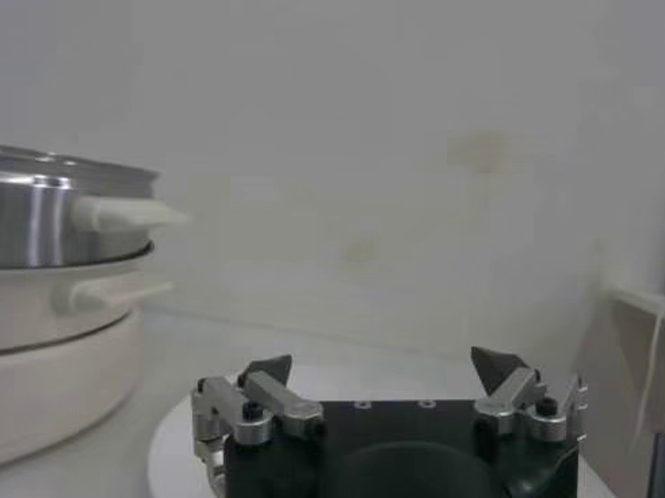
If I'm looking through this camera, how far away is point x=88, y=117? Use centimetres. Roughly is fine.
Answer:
Approx. 72cm.
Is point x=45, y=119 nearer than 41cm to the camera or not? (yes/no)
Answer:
No.
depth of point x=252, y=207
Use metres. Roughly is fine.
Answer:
Approx. 0.69m.
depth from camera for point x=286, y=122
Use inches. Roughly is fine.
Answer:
Approx. 27in.
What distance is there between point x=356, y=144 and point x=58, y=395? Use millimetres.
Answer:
Approx. 486mm.
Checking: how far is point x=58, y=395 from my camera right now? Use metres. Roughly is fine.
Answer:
Approx. 0.35m.
